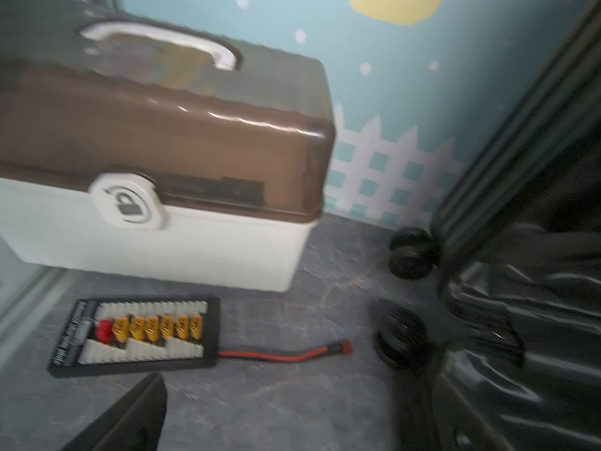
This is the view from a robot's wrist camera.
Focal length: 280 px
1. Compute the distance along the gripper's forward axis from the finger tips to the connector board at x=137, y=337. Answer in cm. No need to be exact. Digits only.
13
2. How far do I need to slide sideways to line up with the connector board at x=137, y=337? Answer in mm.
152 to the left
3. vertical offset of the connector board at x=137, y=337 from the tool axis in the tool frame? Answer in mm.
115 down
